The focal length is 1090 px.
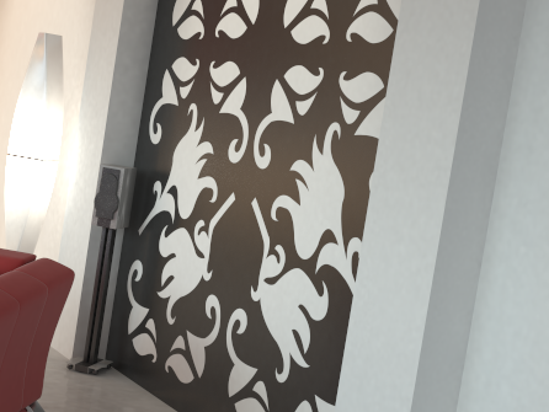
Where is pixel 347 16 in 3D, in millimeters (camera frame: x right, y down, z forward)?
(297, -771, 4444)

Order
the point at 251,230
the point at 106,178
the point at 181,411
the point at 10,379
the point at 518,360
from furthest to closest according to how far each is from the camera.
1. the point at 106,178
2. the point at 181,411
3. the point at 251,230
4. the point at 10,379
5. the point at 518,360

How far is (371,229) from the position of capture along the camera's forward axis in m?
3.86

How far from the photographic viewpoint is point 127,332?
5.89 meters

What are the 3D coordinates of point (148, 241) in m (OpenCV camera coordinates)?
(-0.67, 0.19, 5.78)

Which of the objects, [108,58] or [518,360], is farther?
[108,58]

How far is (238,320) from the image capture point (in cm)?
494

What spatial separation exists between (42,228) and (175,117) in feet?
6.13

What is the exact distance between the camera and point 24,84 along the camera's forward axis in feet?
20.6

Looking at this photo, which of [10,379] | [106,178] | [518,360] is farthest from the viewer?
[106,178]

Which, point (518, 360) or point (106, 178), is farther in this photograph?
point (106, 178)

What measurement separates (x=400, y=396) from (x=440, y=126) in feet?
2.97

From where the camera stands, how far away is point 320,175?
450 centimetres

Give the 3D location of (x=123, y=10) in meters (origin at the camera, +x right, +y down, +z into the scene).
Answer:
(-0.81, -1.06, 5.85)

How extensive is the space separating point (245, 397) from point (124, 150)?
5.80 ft

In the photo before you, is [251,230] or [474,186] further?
[251,230]

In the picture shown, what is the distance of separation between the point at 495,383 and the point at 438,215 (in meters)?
0.57

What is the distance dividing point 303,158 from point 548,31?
138cm

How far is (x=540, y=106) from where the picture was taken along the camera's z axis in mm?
3512

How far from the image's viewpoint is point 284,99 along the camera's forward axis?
4.78 meters

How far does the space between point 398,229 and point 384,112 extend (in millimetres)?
428

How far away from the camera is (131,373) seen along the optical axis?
5.80m

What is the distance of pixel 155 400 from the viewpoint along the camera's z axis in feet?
18.0
